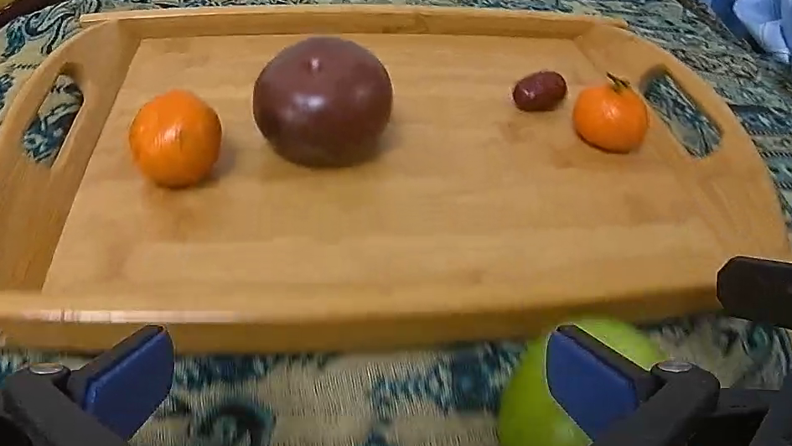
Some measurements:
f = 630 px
Does the dark purple round fruit seen at [323, 101] measure under 9 centimetres across?

Yep

The green apple is fixed. To meet it, should the bamboo tray seen at [368, 239] go farther from the camera or closer to the camera? Reply with one of those two words.

Closer

Relative to the small red date, is the dark purple round fruit seen at [323, 101] on the left or the right in the image?

Left

Which side is the green apple on compared to the bamboo tray seen at [368, 239] in the image, right or left?

Right

